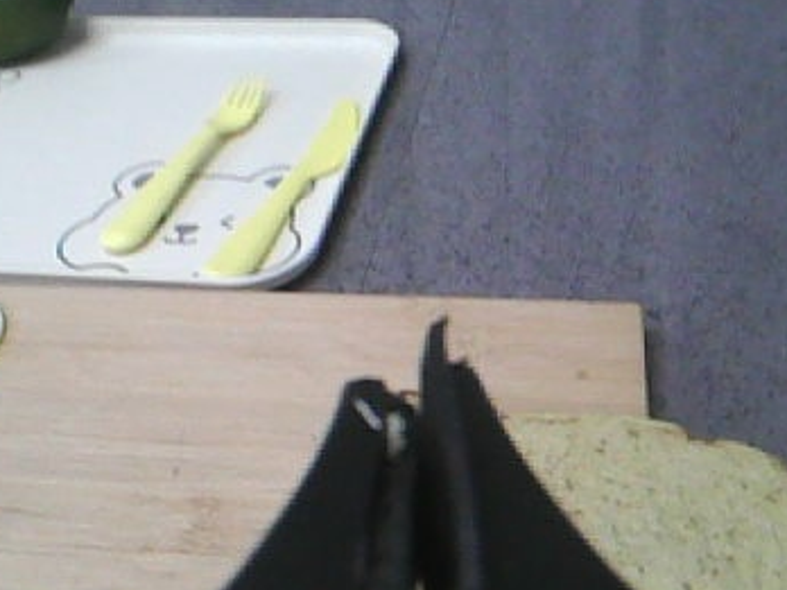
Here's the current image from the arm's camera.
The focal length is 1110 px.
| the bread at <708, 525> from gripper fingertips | 0.239 m |
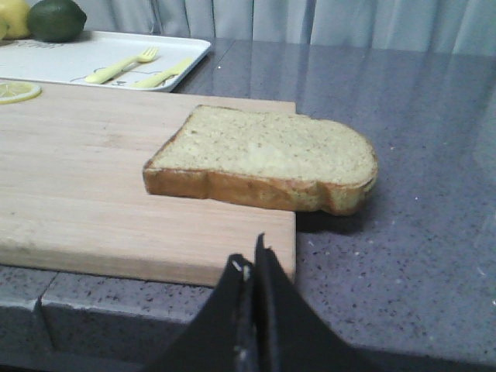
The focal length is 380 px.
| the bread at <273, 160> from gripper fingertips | 0.135 m |
